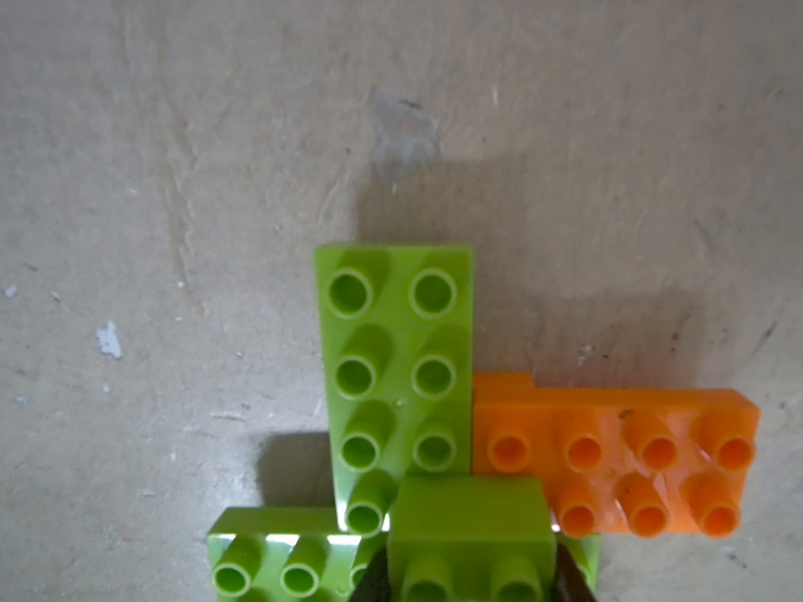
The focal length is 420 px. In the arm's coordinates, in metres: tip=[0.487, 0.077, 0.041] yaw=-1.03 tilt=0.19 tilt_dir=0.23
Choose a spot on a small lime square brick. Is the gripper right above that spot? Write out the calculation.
Small lime square brick: at (471, 581)
Where the gripper would land: (467, 571)
Error right in the image ≈ -0.001 m
Error up in the image ≈ 0.011 m, ignoring height (the point only appears below the landing spot because of the viewpoint)
Image right, in the arm's axes = (cos(yaw), sin(yaw)) = (cos(-1.03), sin(-1.03)) = (0.515, -0.857)
Image up, in the arm's axes = (-sin(yaw), cos(yaw)) = (0.857, 0.515)
Move = error right × image right + error up × image up = -0.001 × (0.515, -0.857) + 0.011 × (0.857, 0.515) = (0.009, 0.007) m
Goal = tip + move = (0.487, 0.077) + (0.009, 0.007) = (0.496, 0.084) m
Length of the move = √(0.009² + 0.007²) = 0.011 m
Lined up (within 0.02 m)? 0.011 < 0.02, so yes
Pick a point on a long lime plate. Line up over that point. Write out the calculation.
Long lime plate: at (397, 373)
Where the gripper would land: (467, 571)
Error right in the image ≈ -0.015 m
Error up in the image ≈ 0.043 m
Image right, in the arm's axes = (cos(yaw), sin(yaw)) = (cos(-1.03), sin(-1.03)) = (0.515, -0.857)
Image up, in the arm's axes = (-sin(yaw), cos(yaw)) = (0.857, 0.515)
Move = error right × image right + error up × image up = -0.015 × (0.515, -0.857) + 0.043 × (0.857, 0.515) = (0.029, 0.035) m
Goal = tip + move = (0.487, 0.077) + (0.029, 0.035) = (0.516, 0.112) m
Length of the move = √(0.029² + 0.035²) = 0.045 m
Lined up before the move (within 0.02 m)? 0.045 ≥ 0.02, so no
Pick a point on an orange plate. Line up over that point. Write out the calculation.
Orange plate: at (612, 457)
Where the gripper would land: (467, 571)
Error right in the image ≈ 0.033 m
Error up in the image ≈ 0.023 m
Image right, in the arm's axes = (cos(yaw), sin(yaw)) = (cos(-1.03), sin(-1.03)) = (0.515, -0.857)
Image up, in the arm's axes = (-sin(yaw), cos(yaw)) = (0.857, 0.515)
Move = error right × image right + error up × image up = 0.033 × (0.515, -0.857) + 0.023 × (0.857, 0.515) = (0.037, -0.016) m
Goal = tip + move = (0.487, 0.077) + (0.037, -0.016) = (0.524, 0.061) m
Length of the move = √(0.037² + (-0.016)²) = 0.040 m
Lined up before the move (within 0.02 m)? 0.040 ≥ 0.02, so no
